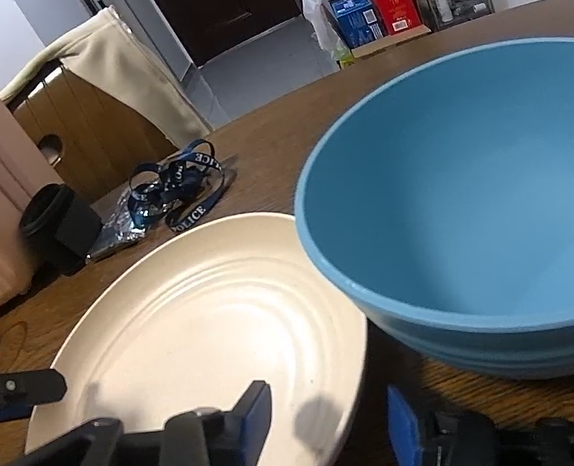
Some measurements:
| depth of the blue bowl @ (529, 206) | 18.4 cm. |
| range to the spot at pixel (176, 118) | 60.5 cm. |
| the spot at pixel (15, 179) z distance from camera | 41.6 cm. |
| Euclidean the spot at pixel (15, 179)–the blue bowl @ (529, 206) | 44.9 cm. |
